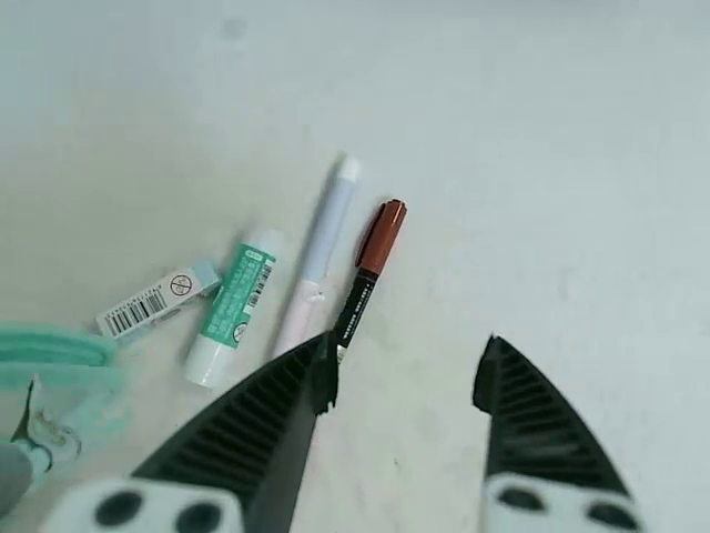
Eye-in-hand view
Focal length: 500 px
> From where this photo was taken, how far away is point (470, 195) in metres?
0.290 m
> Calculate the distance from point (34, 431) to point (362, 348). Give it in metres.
0.167 m
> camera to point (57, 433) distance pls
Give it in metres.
0.247 m
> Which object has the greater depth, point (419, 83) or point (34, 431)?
Point (419, 83)
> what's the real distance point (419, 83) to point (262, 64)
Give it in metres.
0.092 m
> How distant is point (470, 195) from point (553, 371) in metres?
0.110 m
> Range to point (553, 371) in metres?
0.285 m
